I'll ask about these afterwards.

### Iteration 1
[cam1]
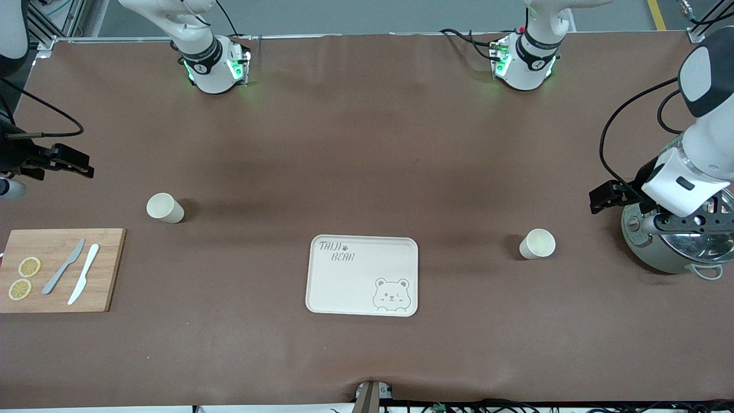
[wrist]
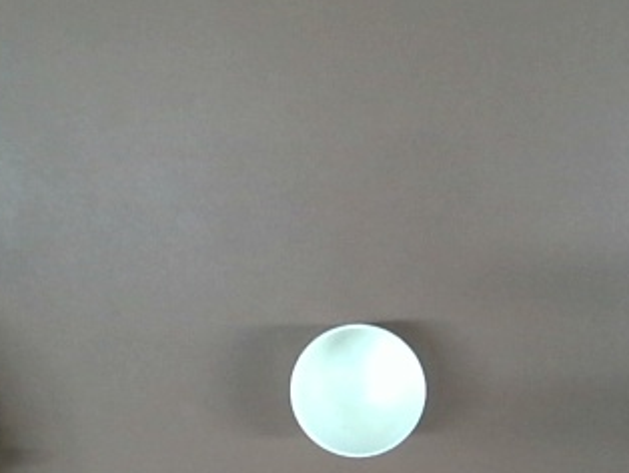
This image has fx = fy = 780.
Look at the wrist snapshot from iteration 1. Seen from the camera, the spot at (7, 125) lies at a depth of 52.8 centimeters.

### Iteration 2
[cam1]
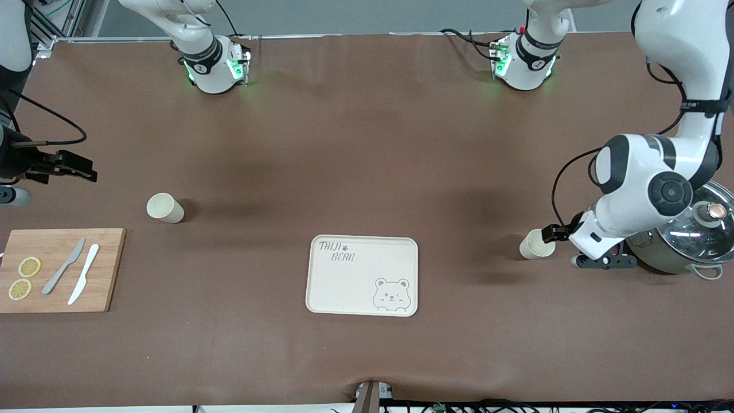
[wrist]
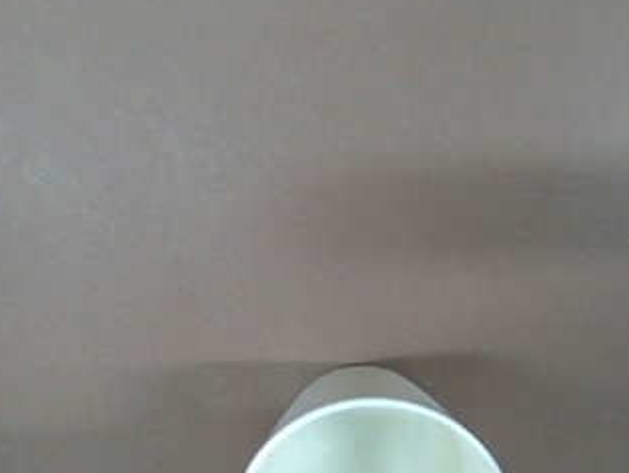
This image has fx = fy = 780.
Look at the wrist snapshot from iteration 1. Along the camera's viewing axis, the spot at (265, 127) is 52.0 centimeters out.

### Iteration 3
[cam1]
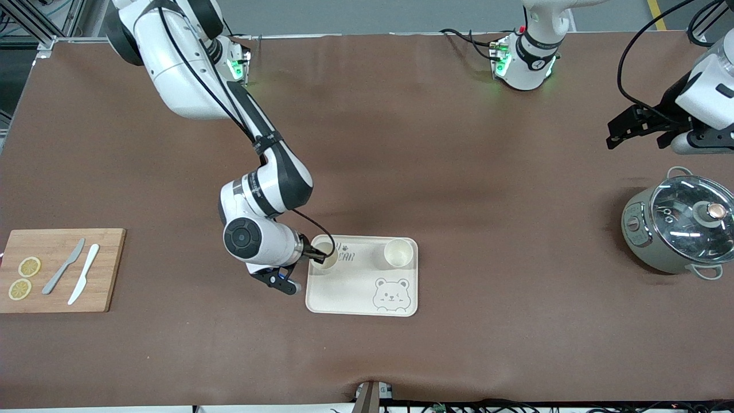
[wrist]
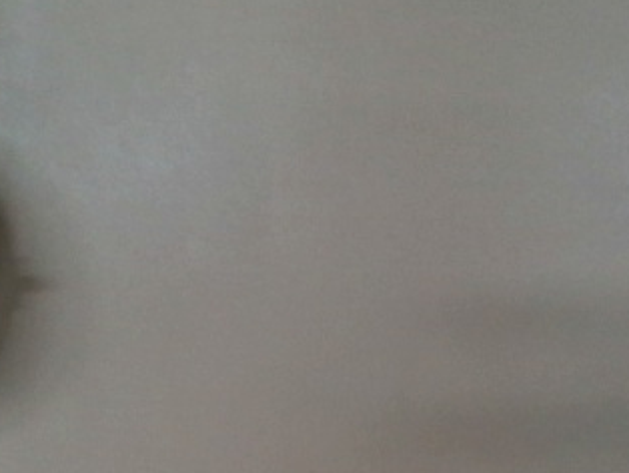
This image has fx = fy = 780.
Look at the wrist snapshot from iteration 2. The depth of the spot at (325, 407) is 20.7 centimeters.
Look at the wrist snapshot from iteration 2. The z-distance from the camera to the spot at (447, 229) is 27.9 centimeters.
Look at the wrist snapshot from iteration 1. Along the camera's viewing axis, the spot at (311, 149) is 51.9 centimeters out.
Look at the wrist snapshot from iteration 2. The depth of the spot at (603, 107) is 27.5 centimeters.
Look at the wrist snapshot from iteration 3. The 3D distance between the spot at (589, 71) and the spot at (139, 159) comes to 33.8 centimeters.
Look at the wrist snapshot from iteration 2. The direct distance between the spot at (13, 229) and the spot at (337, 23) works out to 13.5 centimeters.
